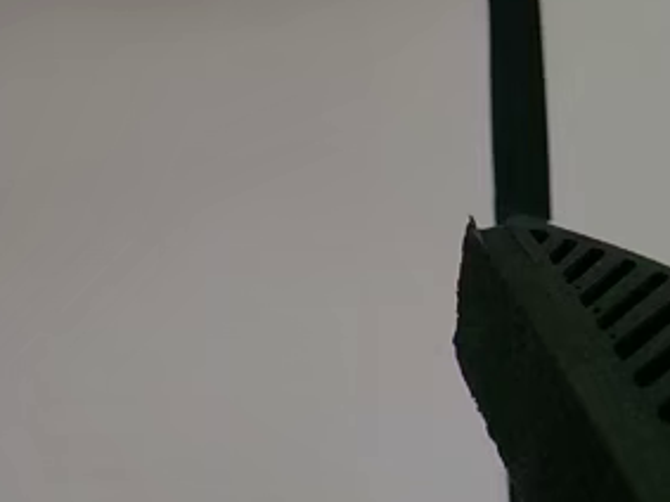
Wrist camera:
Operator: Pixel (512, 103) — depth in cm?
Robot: 34.2 centimeters
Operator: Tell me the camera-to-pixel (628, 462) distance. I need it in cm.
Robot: 7.8 centimeters
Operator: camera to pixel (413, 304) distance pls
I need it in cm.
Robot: 33.6 centimeters
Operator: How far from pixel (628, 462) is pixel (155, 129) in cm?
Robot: 28.8 centimeters
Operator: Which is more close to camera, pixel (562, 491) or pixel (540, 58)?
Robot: Pixel (562, 491)
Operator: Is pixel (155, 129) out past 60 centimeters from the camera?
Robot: No
